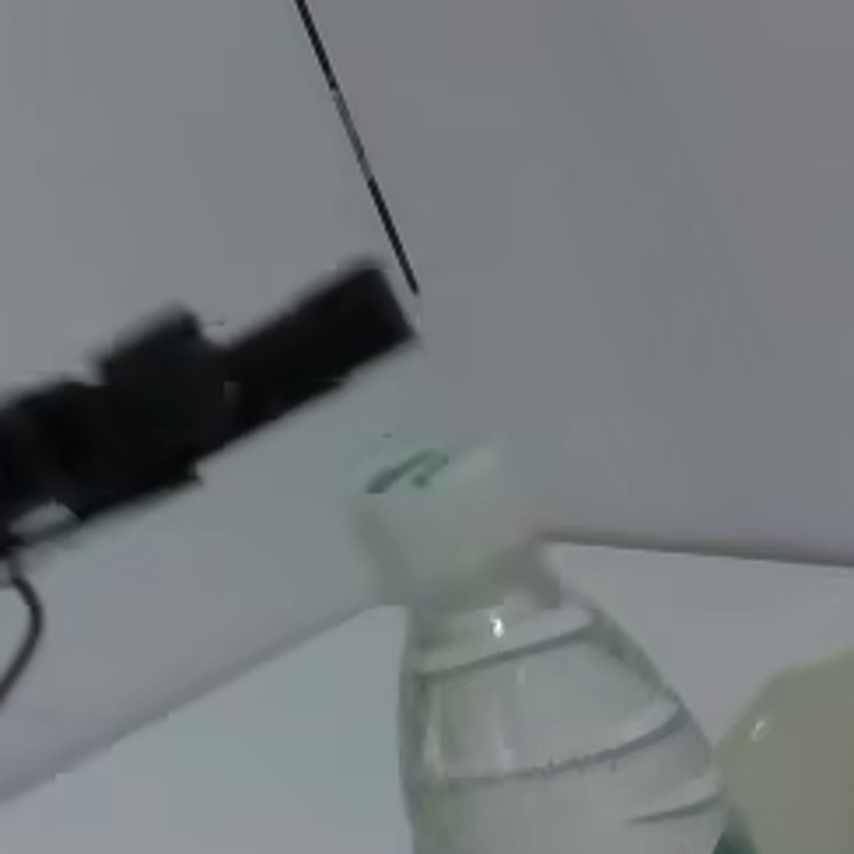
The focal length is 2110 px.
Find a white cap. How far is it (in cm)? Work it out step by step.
Pixel: (442, 519)
Opposite edges: (369, 553), (516, 480)
Span in pixels = sqrt((516 - 369)^2 + (553 - 480)^2) = 164 px
True span: about 3.0 cm
Depth = focal length * true span / span in pixels = 2110 * 3.0 / 164 = 38.6 cm
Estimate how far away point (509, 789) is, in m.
0.38
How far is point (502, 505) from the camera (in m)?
0.38
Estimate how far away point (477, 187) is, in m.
0.93
